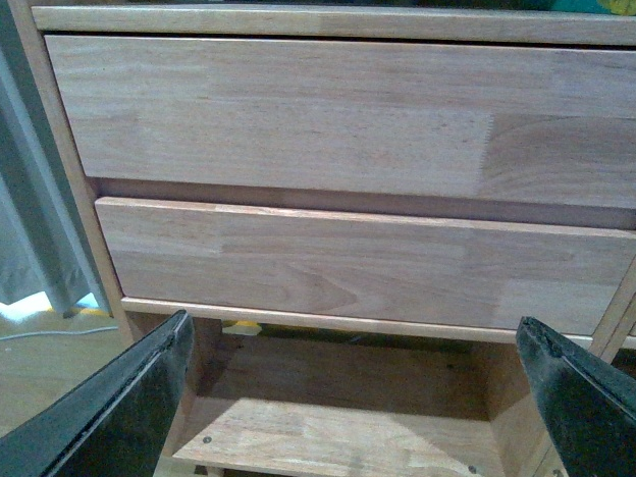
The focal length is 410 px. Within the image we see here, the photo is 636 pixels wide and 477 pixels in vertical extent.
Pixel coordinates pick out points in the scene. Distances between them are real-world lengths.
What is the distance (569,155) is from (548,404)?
1.060 ft

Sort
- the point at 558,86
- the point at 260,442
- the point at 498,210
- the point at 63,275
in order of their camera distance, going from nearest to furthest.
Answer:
1. the point at 558,86
2. the point at 498,210
3. the point at 260,442
4. the point at 63,275

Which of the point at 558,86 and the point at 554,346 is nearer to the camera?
the point at 554,346

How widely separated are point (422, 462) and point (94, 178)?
63.7cm

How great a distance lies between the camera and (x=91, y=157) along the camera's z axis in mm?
399

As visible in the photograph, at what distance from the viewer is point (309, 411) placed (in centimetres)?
74.1

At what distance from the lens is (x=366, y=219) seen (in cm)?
40.0

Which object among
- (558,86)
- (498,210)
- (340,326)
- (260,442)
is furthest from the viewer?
(260,442)

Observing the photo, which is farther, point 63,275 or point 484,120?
point 63,275

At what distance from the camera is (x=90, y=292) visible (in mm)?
1175

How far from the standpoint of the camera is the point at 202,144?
0.378m

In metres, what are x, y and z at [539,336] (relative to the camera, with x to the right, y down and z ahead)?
(0.051, 0.023, 0.093)

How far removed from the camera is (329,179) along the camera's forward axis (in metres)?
0.383

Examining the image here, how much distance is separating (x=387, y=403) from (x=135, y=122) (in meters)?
0.640

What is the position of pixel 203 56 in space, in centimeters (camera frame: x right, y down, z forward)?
(-9.5, -15.0, 33.6)

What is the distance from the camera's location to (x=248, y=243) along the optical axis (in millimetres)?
428

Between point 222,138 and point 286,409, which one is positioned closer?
point 222,138

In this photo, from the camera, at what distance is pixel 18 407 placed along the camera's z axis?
0.869 metres

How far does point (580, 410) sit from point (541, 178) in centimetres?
32.8

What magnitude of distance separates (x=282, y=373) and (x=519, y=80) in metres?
0.676

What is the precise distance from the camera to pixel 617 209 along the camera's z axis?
1.235 ft

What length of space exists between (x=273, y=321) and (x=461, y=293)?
0.704ft

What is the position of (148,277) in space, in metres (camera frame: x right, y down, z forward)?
(-0.198, 0.046, 0.471)
